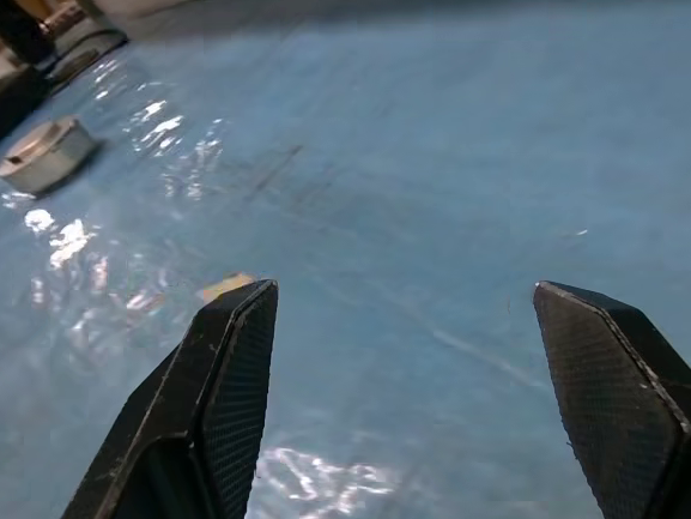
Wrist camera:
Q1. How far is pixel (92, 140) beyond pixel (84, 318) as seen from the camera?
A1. 21.1 cm

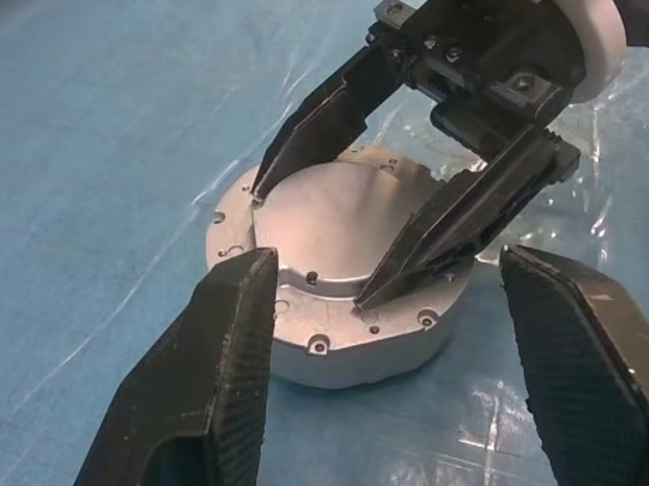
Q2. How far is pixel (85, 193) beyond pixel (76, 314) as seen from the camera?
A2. 4.8 cm

